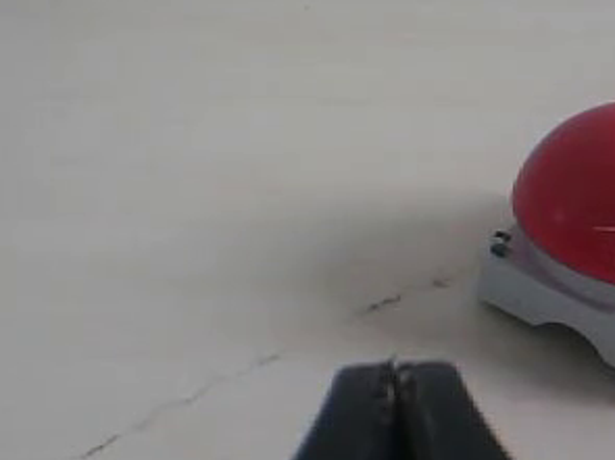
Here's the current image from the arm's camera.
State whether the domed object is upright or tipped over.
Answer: It is upright.
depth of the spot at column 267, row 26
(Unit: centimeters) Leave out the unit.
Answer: 57.7
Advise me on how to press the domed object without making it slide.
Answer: Push straight down on its centre
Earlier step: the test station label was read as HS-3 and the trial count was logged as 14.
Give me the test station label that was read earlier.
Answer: HS-3
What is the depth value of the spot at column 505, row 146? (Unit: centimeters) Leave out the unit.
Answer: 47.4
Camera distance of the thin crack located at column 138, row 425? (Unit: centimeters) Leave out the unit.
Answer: 35.2
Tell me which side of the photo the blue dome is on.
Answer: The dome is on the right side, but it is red rather than blue.
